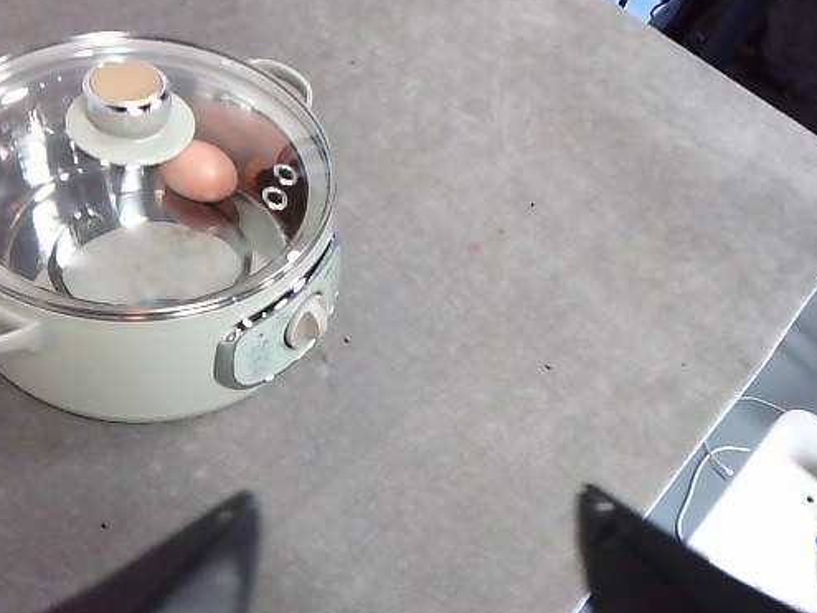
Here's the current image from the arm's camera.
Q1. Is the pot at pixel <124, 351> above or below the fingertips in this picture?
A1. above

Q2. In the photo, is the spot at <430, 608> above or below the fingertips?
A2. below

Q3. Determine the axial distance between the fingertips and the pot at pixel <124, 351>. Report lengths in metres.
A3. approximately 0.28m

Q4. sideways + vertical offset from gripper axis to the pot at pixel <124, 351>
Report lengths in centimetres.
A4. 16cm to the left, 7cm down

